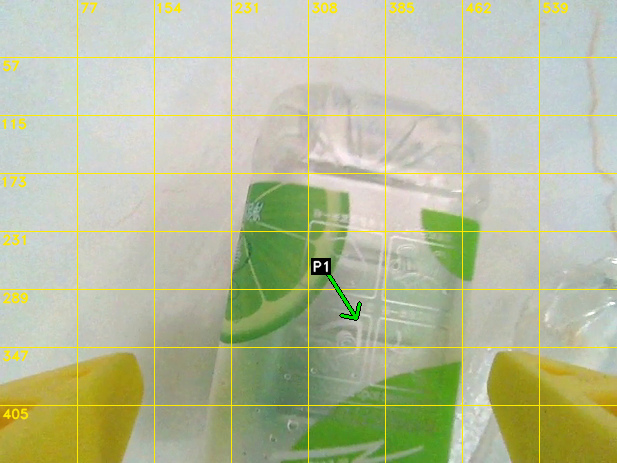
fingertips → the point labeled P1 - 2.6 centimeters
